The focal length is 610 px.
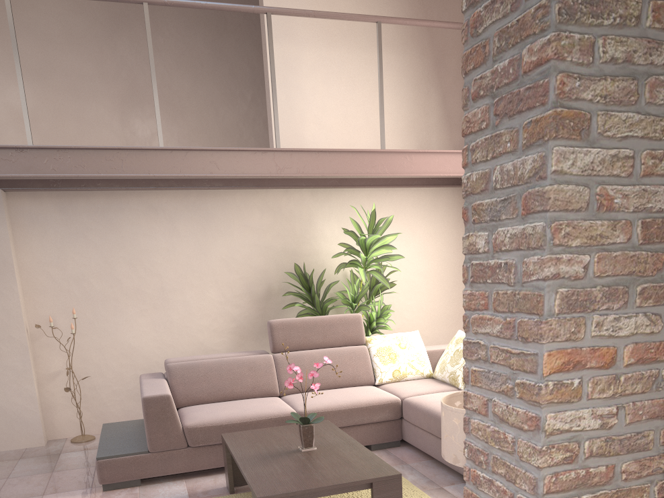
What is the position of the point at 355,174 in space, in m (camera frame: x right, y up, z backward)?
(0.19, 0.57, -5.24)

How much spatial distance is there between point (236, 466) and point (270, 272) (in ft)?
7.76

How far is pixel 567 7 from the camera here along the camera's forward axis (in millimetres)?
1488

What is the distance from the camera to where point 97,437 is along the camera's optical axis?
5.10 meters

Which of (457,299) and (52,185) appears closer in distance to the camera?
(52,185)

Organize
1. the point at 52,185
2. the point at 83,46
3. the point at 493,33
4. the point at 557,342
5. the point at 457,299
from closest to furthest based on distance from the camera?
the point at 557,342
the point at 493,33
the point at 52,185
the point at 457,299
the point at 83,46

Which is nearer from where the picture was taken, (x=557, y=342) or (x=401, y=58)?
(x=557, y=342)

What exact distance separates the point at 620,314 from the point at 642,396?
238 millimetres

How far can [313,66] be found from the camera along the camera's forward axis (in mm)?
6048

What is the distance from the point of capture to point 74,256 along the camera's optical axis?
525 centimetres

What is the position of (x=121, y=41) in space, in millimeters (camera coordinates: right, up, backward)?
(-2193, 2079, -7238)

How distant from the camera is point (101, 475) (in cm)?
367

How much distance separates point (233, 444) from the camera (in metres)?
3.40

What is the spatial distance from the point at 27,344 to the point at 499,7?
4.52 metres

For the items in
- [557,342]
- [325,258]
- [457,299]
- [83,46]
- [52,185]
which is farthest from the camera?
[83,46]

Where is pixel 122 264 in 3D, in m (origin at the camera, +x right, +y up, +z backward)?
(-1.77, -0.14, -5.36)

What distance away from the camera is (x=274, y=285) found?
18.8 feet

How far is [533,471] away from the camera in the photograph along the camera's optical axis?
58.4 inches

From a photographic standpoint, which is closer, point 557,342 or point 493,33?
point 557,342

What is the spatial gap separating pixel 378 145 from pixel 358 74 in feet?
2.05

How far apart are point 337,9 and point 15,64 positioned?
280 centimetres

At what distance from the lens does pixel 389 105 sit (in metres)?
6.26

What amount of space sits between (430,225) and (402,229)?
0.30 metres
